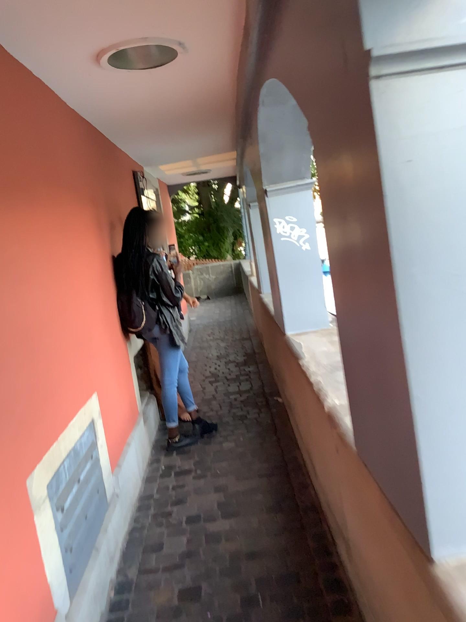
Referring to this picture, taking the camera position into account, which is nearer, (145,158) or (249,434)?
(249,434)

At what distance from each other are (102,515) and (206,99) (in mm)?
2225

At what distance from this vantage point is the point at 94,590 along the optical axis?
203cm

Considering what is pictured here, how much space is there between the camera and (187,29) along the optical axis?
2.00m

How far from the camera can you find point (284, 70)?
5.34ft

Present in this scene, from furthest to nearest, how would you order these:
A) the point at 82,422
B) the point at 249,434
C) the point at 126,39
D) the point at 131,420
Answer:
the point at 249,434, the point at 131,420, the point at 82,422, the point at 126,39

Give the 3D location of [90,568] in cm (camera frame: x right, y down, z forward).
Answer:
(-55, 103, 201)

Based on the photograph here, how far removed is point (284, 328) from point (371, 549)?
6.55 feet

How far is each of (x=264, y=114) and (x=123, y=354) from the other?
5.37ft

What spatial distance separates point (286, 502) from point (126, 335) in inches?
54.3

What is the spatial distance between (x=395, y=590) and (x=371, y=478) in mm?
281

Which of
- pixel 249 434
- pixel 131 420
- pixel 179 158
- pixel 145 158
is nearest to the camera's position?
pixel 131 420

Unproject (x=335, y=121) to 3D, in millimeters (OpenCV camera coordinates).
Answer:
(225, -398, 1126)

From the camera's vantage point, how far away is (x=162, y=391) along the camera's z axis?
3.44 m

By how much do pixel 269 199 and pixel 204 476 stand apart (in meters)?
1.71

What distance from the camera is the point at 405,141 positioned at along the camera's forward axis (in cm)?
90

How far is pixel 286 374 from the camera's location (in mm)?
3477

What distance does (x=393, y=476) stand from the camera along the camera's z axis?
117 centimetres

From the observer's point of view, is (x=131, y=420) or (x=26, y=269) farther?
(x=131, y=420)

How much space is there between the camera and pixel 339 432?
188 centimetres

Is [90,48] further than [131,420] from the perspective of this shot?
No

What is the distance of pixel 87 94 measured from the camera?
256 centimetres

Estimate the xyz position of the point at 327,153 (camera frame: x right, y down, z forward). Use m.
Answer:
(0.23, -0.37, 1.26)
